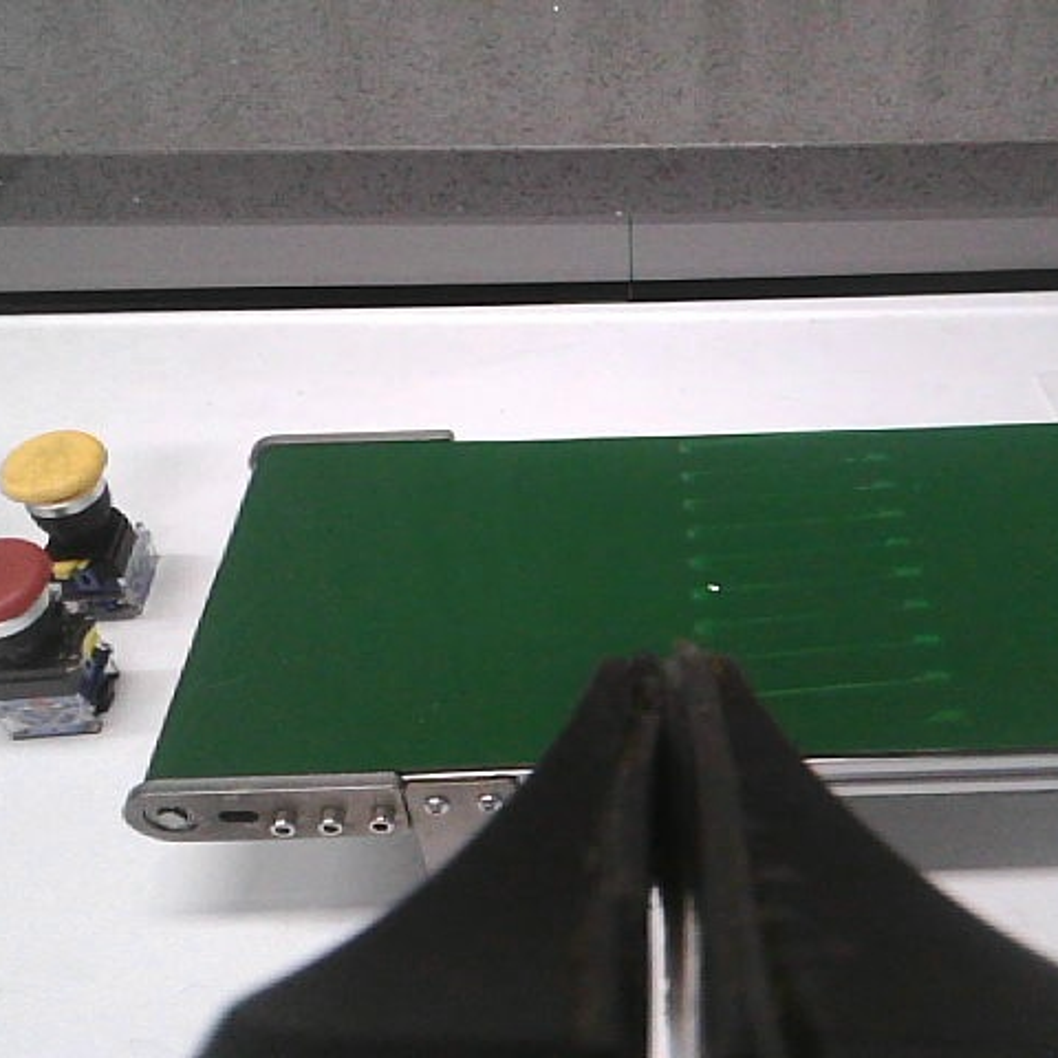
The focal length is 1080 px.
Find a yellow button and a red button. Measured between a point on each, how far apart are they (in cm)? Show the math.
Yellow button: pixel (54, 468), depth: about 41.0 cm
Red button: pixel (1, 574), depth: about 37.0 cm
Difference in the image plane: about 3.7 cm
Depth difference = 41.0 - 37.0 = 4.0 cm
Straight-line distance = sqrt(difference in the image plane^2 + depth difference^2) = sqrt(3.7^2 + 4.0^2) = 5.4 cm
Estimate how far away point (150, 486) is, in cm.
51.2
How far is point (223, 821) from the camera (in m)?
0.325
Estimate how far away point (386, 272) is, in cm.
61.1
